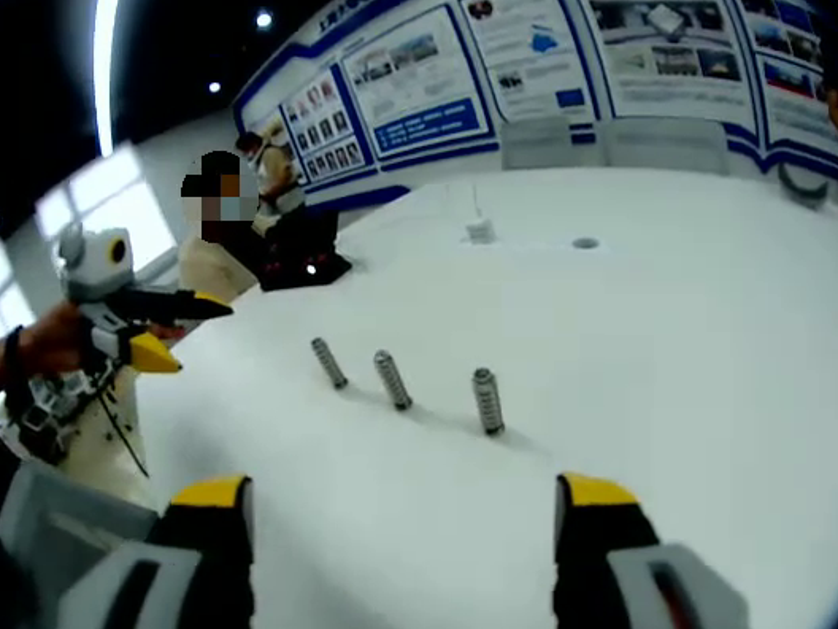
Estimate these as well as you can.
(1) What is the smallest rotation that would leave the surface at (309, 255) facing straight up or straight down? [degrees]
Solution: 52
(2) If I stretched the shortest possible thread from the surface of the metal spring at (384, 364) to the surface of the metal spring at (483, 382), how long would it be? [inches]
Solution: 2.8
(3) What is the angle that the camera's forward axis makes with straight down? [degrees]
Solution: 60
